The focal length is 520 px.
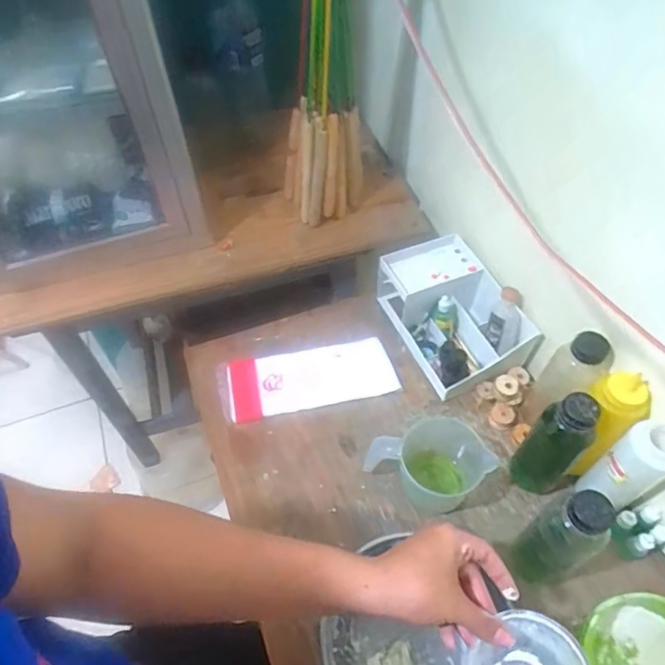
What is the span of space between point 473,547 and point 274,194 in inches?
26.52

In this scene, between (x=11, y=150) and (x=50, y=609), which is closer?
(x=50, y=609)

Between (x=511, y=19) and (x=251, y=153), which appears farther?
(x=251, y=153)

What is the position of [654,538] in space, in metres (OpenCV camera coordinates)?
(0.389, 0.249, 0.632)

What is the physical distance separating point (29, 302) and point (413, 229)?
2.074ft

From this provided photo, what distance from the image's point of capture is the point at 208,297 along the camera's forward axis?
0.874m

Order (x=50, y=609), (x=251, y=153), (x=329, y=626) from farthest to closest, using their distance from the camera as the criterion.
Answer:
(x=251, y=153) → (x=329, y=626) → (x=50, y=609)

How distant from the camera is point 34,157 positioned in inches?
31.33

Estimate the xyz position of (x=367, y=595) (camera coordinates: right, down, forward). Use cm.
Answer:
(2.8, 21.0, 41.8)

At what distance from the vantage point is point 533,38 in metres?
0.744

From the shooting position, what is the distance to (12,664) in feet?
0.744

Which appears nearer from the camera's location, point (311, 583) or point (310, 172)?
point (311, 583)

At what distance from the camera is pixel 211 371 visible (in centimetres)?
82.7

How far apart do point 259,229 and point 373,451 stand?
0.437 metres

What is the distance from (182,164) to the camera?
856 millimetres

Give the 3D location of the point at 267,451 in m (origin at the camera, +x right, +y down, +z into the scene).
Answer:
(-0.092, 0.169, 0.744)

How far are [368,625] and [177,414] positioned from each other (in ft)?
2.347

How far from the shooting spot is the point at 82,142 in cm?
77.6

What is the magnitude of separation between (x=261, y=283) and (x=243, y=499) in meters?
0.353

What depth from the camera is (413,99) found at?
93.1cm

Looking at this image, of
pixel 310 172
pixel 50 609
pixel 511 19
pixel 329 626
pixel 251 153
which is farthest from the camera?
pixel 251 153

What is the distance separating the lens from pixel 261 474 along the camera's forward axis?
72.7 cm

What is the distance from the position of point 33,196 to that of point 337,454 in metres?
0.614
